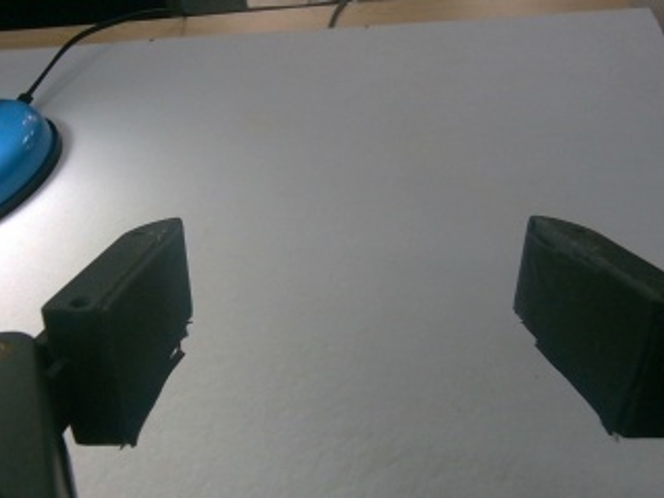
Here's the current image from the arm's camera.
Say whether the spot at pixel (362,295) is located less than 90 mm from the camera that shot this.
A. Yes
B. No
B
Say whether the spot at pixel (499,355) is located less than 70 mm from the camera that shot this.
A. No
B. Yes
A
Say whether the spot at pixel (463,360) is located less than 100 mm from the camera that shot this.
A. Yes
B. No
B
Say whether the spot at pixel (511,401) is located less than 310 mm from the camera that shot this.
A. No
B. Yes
B
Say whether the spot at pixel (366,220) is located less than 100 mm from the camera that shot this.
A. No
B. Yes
A
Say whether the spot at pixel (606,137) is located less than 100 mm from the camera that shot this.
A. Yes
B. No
B
